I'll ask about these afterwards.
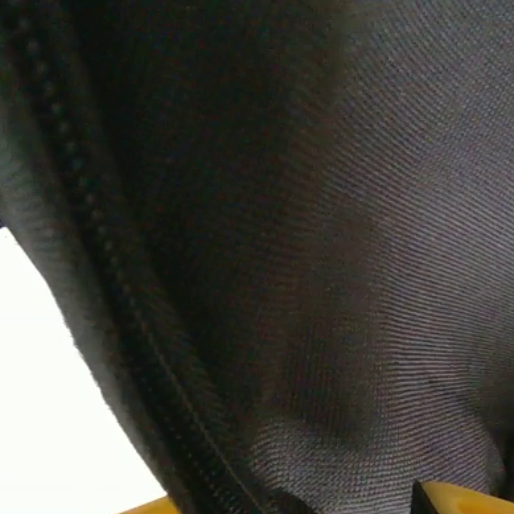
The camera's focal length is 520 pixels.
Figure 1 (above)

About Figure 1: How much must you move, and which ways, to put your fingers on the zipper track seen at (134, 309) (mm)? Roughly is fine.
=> 24mm left, 46mm up, 13mm back
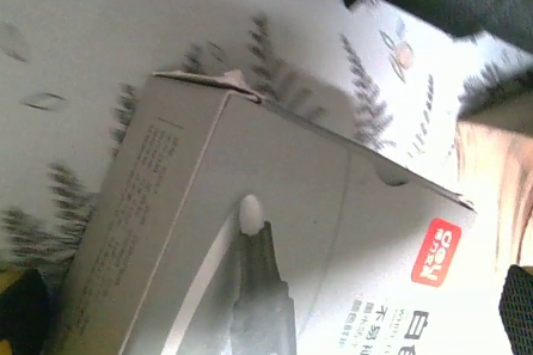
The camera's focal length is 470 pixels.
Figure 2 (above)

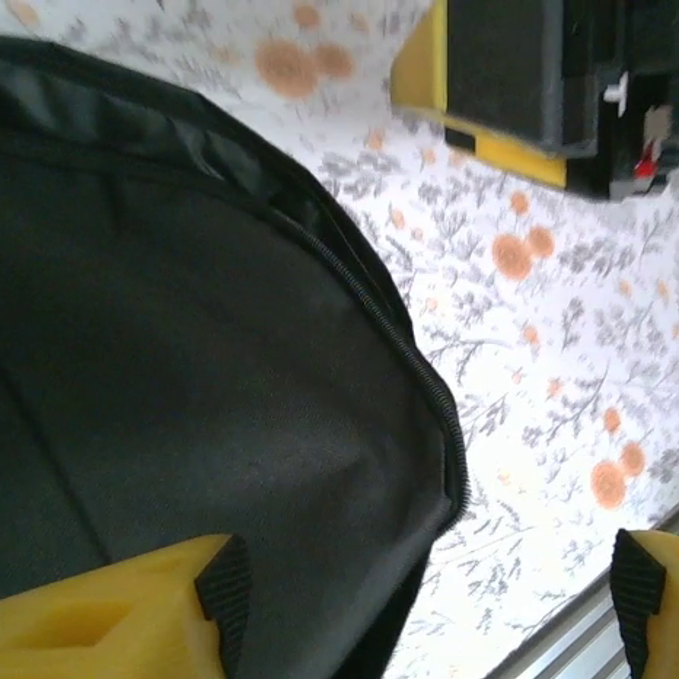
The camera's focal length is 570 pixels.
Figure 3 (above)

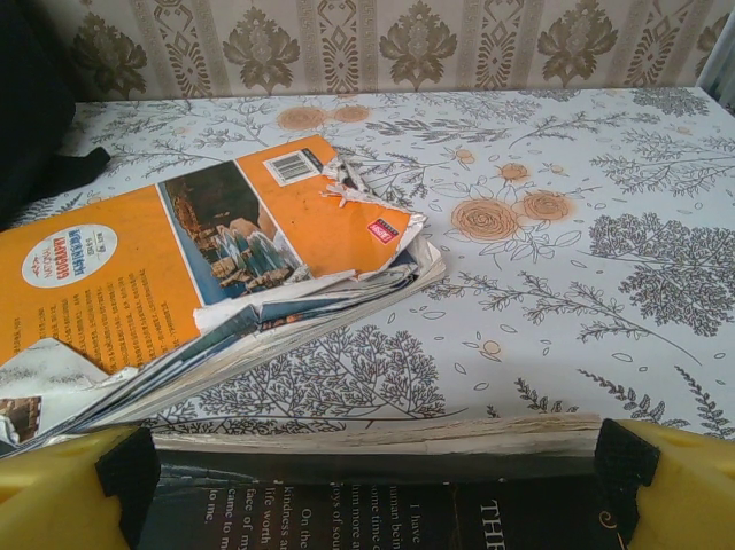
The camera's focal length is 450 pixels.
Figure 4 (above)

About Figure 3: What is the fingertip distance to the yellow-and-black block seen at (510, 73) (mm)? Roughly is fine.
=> ~139mm
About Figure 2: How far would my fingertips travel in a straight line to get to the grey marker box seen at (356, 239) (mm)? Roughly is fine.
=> ~20mm
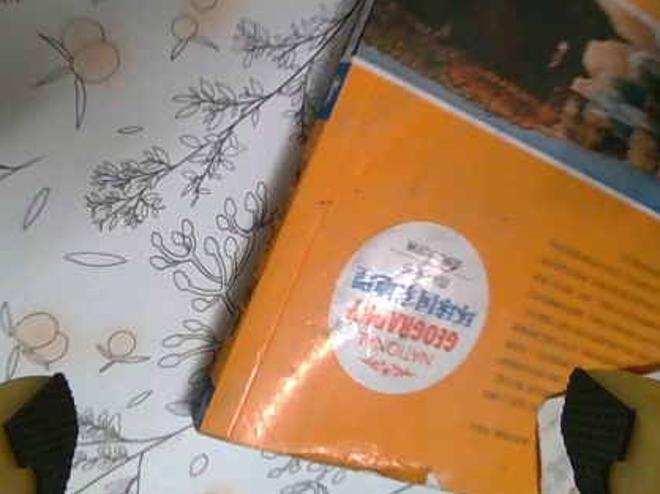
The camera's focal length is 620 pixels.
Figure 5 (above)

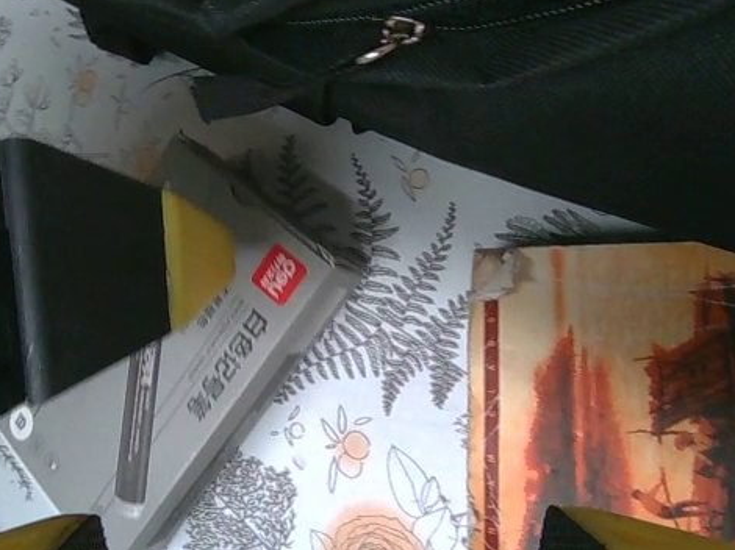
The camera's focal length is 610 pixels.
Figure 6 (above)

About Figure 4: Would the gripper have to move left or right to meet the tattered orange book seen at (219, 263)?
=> left
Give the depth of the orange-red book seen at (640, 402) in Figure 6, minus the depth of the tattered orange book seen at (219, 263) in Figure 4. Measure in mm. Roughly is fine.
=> -68mm
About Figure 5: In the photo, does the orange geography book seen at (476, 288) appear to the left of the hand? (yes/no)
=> no
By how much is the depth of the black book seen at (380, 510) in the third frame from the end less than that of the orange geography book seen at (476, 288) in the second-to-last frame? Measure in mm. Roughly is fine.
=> 32mm
